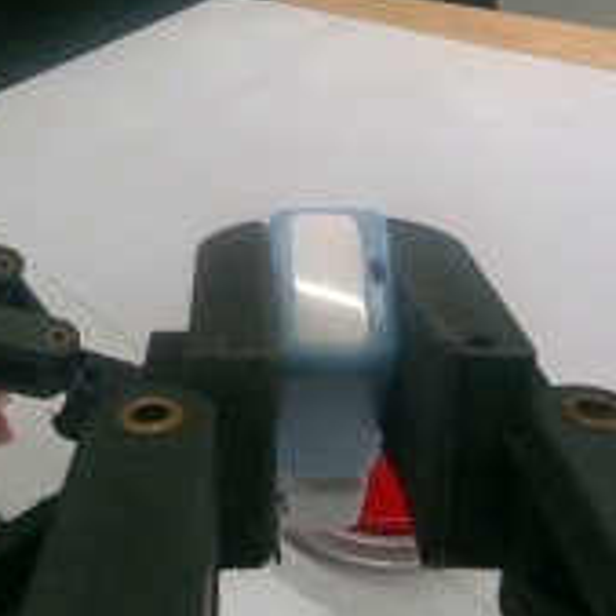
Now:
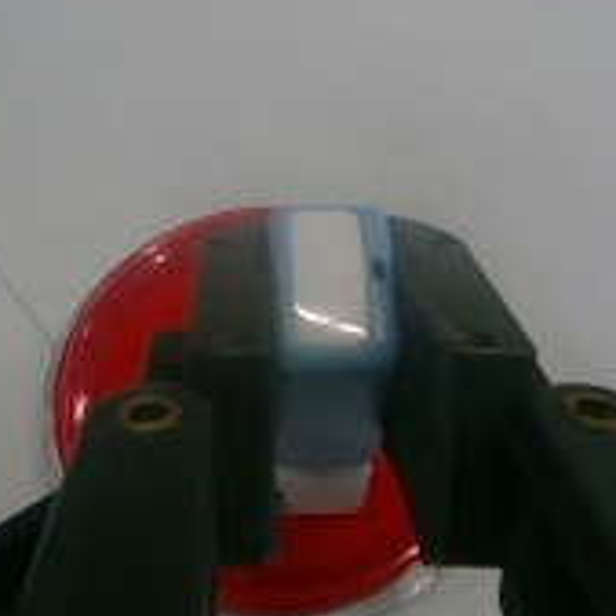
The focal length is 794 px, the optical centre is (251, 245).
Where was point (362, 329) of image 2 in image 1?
moved
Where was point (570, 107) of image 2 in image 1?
[548, 268]
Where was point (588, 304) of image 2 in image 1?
[577, 373]
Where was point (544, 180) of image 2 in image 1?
[539, 310]
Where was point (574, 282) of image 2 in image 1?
[566, 363]
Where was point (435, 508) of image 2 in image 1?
on the gripper
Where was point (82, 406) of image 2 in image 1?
hidden
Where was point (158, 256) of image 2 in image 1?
hidden
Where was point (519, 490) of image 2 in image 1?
on the gripper
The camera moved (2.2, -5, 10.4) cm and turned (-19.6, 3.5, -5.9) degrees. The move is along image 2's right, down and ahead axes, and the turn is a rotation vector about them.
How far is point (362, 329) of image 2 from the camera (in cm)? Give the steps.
Same point in image 1: it moved, so can't triangulate
Estimated depth ≈ 8.8 cm
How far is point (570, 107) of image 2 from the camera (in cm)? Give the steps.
Same point in image 1: (548, 268)
Lens distortion: small
Corrected for the turn = (548, 268) rotated by (19.6, -3.5, 5.9) degrees = (515, 20)
Parallax in y = 20 - 107 = -87 px
Pixels from centre = 20 - 245 = -225 px
Depth = (focal length * move down - pixels from centre * move ahead) / parallax = (794 * (-5) - (-225) * 10.4) / (-87) = (-3970 - (-2340)) / (-87) = -1630 / (-87) = 18.7 cm
